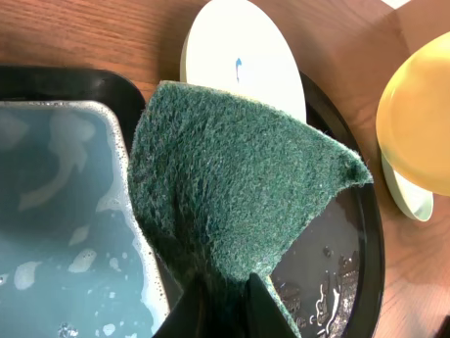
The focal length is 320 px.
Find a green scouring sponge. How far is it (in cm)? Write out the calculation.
Position in the image: (239, 172)
Edge pixels: (149, 102), (292, 242)
Apparent span = sqrt((292 - 149)^2 + (242 - 102)^2) = 200 px
Actual span ≈ 5.7 cm
Distance = focal length * actual span / apparent span = 320 * 5.7 / 200 = 9.1 cm
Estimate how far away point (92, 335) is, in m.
0.196
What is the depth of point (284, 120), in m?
0.091
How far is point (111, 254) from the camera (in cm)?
21.5
